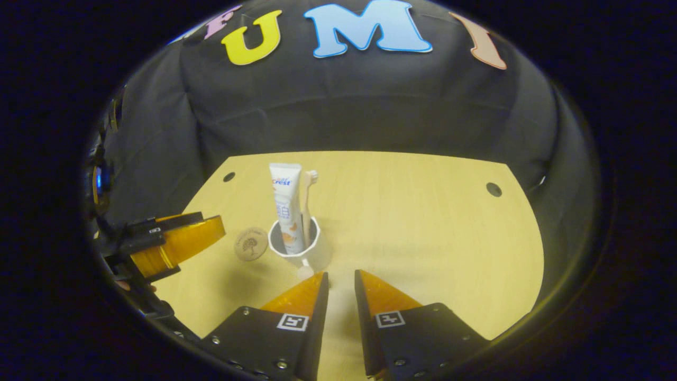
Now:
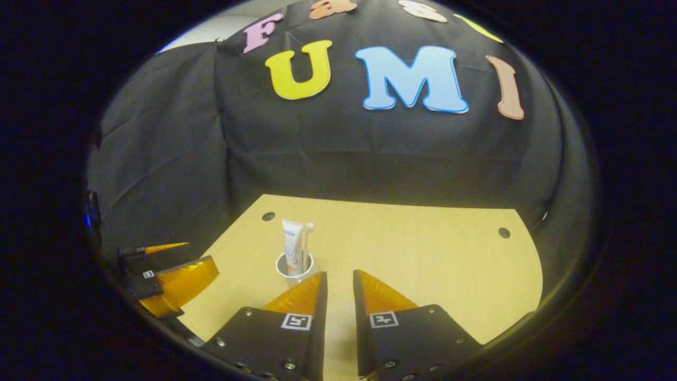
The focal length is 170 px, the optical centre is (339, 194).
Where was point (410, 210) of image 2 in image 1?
[375, 157]
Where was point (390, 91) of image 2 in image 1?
[340, 39]
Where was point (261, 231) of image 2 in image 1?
[222, 192]
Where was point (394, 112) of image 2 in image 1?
[346, 57]
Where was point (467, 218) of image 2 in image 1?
[444, 165]
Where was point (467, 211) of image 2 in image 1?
[445, 158]
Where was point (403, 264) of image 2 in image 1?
[361, 213]
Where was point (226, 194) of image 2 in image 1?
[199, 167]
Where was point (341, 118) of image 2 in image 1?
[293, 70]
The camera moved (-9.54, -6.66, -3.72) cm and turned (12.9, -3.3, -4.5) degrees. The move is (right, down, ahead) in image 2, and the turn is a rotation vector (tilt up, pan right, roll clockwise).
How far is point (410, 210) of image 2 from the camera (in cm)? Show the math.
Match in image 1: (375, 157)
Lens distortion: too large to triangulate
Depth by eye ~ 52.3 cm
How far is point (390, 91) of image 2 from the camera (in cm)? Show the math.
Match in image 1: (340, 39)
Lens distortion: too large to triangulate
Depth by eye ~ 41.1 cm
